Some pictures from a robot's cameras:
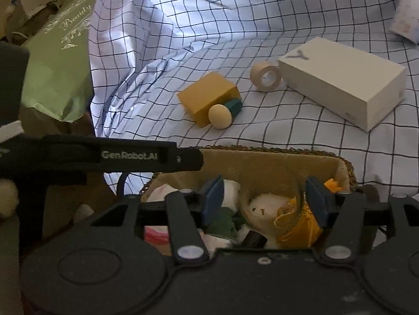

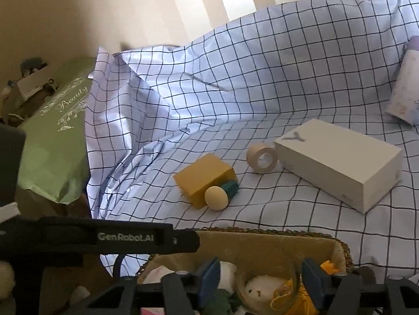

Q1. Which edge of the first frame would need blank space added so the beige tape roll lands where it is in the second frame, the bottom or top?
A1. Top

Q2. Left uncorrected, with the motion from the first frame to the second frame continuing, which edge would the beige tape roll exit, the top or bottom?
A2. Bottom

